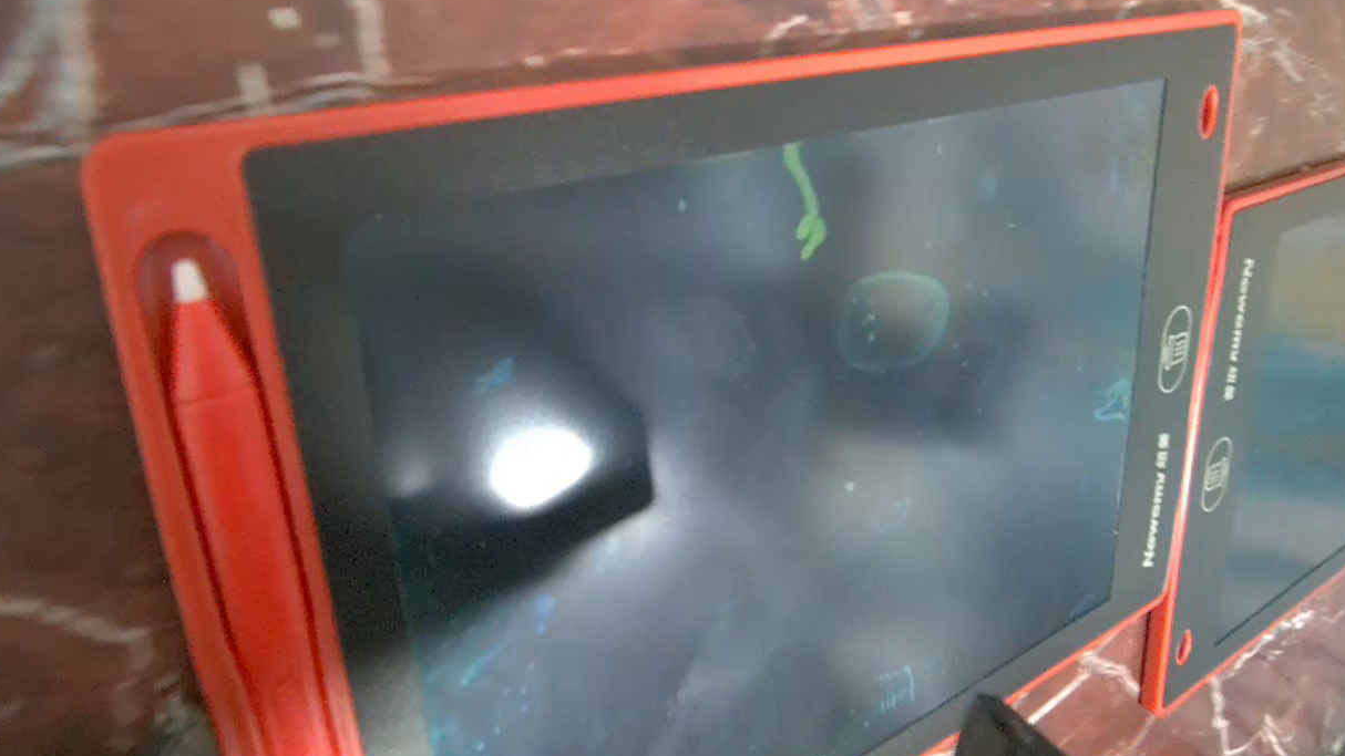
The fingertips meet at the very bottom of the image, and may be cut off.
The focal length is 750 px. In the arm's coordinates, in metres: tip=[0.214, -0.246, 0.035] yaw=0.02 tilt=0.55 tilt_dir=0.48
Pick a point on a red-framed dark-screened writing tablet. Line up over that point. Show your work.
Red-framed dark-screened writing tablet: pixel (687, 396)
Spot straight below the gripper: (524, 640)
Gap right in the picture: about 0.029 m
Gap up in the picture: about 0.031 m
Picture right, in the arm's axes = (cos(yaw), sin(yaw)) = (cos(0.02), sin(0.02)) = (1.000, 0.020)
Picture up, in the arm's axes = (-sin(yaw), cos(yaw)) = (-0.020, 1.000)
Move = gap right * picture right + gap up * picture up = 0.029 * (1.000, 0.020) + 0.031 * (-0.020, 1.000) = (0.028, 0.032) m
Target = tip + move = (0.214, -0.246) + (0.028, 0.032) = (0.242, -0.214) m
Length of the move = sqrt(0.028^2 + 0.032^2) = 0.043 m
Lined up already (within 0.02 m)? 0.043 >= 0.02, so no
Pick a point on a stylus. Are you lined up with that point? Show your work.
Stylus: pixel (222, 428)
Spot straight below the gripper: (524, 640)
Gap right in the picture: about -0.036 m
Gap up in the picture: about 0.039 m
Picture right, in the arm's axes = (cos(yaw), sin(yaw)) = (cos(0.02), sin(0.02)) = (1.000, 0.020)
Picture up, in the arm's axes = (-sin(yaw), cos(yaw)) = (-0.020, 1.000)
Move = gap right * picture right + gap up * picture up = -0.036 * (1.000, 0.020) + 0.039 * (-0.020, 1.000) = (-0.037, 0.038) m
Target = tip + move = (0.214, -0.246) + (-0.037, 0.038) = (0.177, -0.208) m
Length of the move = sqrt((-0.037)^2 + 0.038^2) = 0.053 m
Lined up (within 0.02 m)? 0.053 >= 0.02, so no
